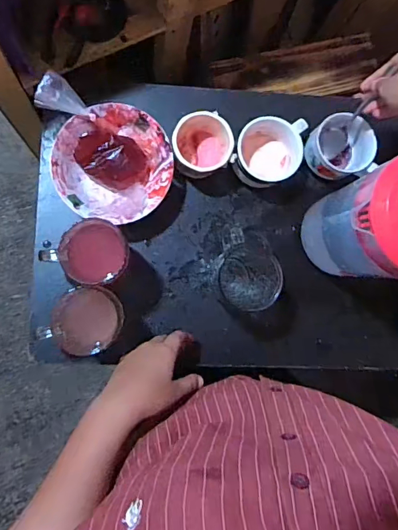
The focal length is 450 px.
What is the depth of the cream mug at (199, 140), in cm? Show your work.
Opposite edges: (202, 111), (202, 178)
Actual size ≈ 9.0 cm
Size in pixels = 178 - 111 = 67 px
Depth = focal length * actual size / size in pixels = 450 * 9.0 / 67 = 60.4 cm
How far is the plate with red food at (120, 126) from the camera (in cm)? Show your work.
Opposite edges: (49, 163), (173, 163)
Actual size ≈ 16.7 cm
Size in pixels = 173 - 49 = 124 px
Depth = focal length * actual size / size in pixels = 450 * 16.7 / 124 = 60.6 cm
